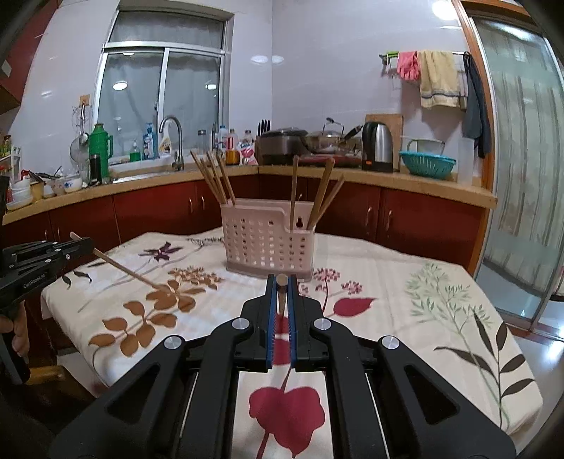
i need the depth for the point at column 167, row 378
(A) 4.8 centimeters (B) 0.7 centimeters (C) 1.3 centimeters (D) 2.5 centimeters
A
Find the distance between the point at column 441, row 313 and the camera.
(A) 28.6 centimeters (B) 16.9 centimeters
A
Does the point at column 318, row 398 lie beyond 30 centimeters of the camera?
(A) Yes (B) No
B
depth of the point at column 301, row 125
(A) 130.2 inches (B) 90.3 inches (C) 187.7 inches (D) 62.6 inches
D
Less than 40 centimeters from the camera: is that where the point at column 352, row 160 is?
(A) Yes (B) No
B
